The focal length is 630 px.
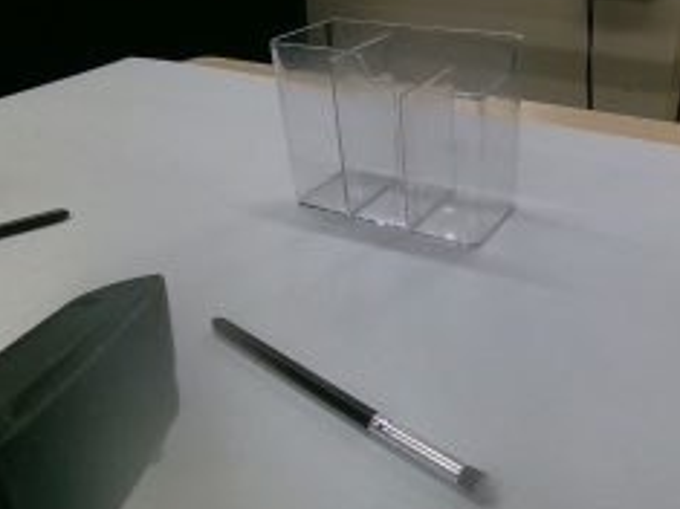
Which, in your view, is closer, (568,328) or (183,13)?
(568,328)

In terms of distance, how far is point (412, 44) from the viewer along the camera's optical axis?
0.36 meters

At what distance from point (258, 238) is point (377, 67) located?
0.389ft

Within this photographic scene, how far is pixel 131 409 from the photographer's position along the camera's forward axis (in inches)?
3.14

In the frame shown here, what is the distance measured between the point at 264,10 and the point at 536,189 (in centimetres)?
116.4

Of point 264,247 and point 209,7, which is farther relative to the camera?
point 209,7

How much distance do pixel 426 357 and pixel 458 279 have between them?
0.06 m

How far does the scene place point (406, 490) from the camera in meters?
0.21

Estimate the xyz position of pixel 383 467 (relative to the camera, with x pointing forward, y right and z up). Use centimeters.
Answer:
(22.0, 1.6, -7.5)

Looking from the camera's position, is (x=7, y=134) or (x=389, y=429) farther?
(x=7, y=134)

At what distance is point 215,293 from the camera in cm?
32.6

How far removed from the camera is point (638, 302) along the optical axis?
27.8 centimetres

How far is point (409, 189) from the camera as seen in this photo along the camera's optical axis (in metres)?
0.34

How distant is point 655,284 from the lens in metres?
0.29

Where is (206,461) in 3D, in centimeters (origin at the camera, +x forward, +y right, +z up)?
(23.4, -4.7, -7.4)

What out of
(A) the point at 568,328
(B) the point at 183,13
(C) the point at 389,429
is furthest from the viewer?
(B) the point at 183,13

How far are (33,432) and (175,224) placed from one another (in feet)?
1.11

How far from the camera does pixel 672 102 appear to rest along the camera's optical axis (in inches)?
53.92

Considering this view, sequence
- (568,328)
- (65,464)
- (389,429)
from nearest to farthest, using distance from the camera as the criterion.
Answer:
(65,464)
(389,429)
(568,328)

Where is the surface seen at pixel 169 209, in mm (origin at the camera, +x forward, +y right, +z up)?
(411, -105, 28)

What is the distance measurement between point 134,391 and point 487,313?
225 millimetres

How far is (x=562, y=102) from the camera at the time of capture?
151.9 centimetres

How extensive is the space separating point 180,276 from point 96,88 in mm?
396
